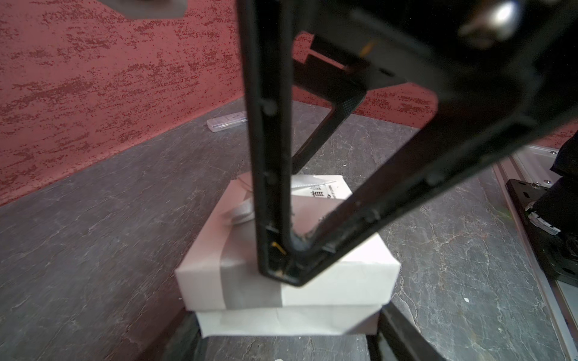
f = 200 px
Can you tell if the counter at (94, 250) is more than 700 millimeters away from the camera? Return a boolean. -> False
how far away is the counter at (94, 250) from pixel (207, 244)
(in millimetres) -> 298 millimeters
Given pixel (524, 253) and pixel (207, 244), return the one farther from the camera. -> Pixel (524, 253)
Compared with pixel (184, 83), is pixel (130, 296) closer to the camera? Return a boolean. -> True
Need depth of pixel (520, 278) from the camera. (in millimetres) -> 251 millimeters
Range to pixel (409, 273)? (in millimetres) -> 251 millimeters
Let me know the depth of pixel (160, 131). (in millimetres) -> 528 millimeters
